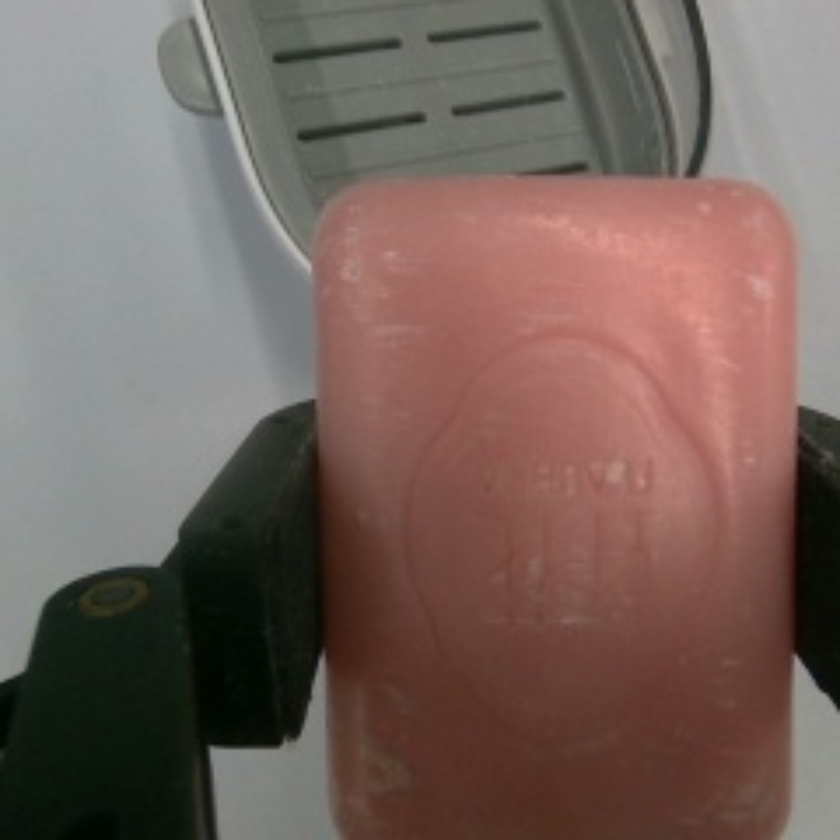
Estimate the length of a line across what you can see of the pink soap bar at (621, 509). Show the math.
Real size ≈ 5.1 cm
Endpoints: (323, 509), (792, 509)
Apparent size = 792 − 323 = 469 px
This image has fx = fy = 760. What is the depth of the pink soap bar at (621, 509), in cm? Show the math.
Distance = focal length × real size ÷ apparent size = 760 × 5.1 ÷ 469 = 8.3 cm
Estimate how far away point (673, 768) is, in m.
0.081
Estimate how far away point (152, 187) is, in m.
0.186
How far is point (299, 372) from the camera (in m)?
0.181
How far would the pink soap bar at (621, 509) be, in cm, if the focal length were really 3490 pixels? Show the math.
Distance = focal length × real size ÷ apparent size = 3490 × 5.1 ÷ 469 = 38.0 cm
